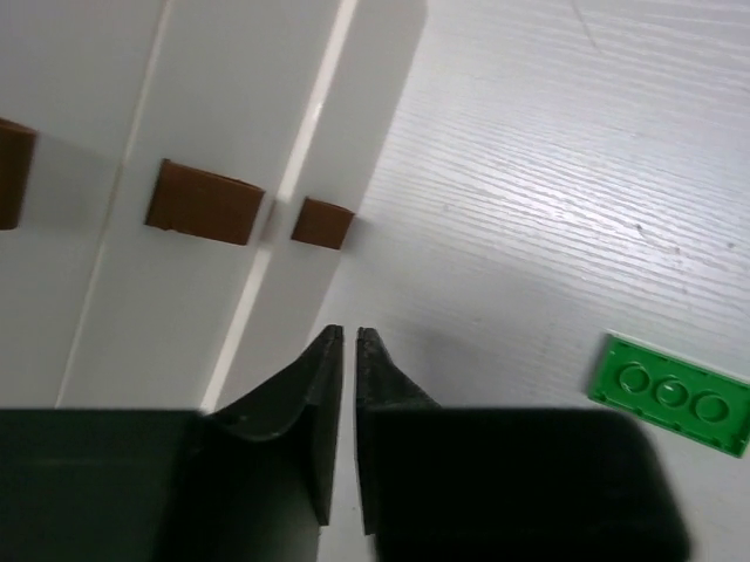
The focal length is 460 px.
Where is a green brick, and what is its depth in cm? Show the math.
Location: (681, 397)
Endpoints: (663, 428), (688, 363)
Apparent span = sqrt((688 - 663)**2 + (428 - 363)**2) = 70 px
True span ~ 3.2 cm
Distance = focal length * true span / apparent span = 460 * 3.2 / 70 = 21.0 cm
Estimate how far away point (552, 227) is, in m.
0.225
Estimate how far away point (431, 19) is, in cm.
23.8
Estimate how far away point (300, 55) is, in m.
0.163
